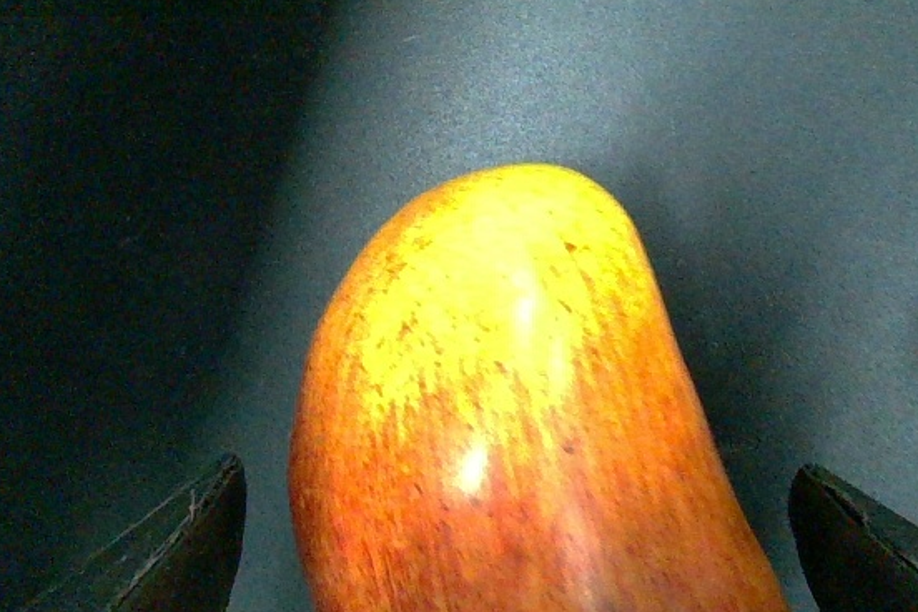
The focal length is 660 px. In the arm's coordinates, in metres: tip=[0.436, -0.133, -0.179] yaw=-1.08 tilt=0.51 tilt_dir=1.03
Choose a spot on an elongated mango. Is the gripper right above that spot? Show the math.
Elongated mango: at (514, 426)
Spot straight below the gripper: (514, 484)
Offset right in the picture ≈ 0.005 m
Offset up in the picture ≈ 0.016 m
Picture right, in the arm's axes = (cos(yaw), sin(yaw)) = (cos(-1.08), sin(-1.08)) = (0.471, -0.882)
Picture up, in the arm's axes = (-sin(yaw), cos(yaw)) = (0.882, 0.471)
Move = offset right × picture right + offset up × picture up = 0.005 × (0.471, -0.882) + 0.016 × (0.882, 0.471) = (0.016, 0.003) m
Target = tip + move = (0.436, -0.133) + (0.016, 0.003) = (0.452, -0.130) m
Distance to move = √(0.016² + 0.003²) = 0.016 m
Lined up (within 0.02 m)? 0.016 < 0.02, so yes
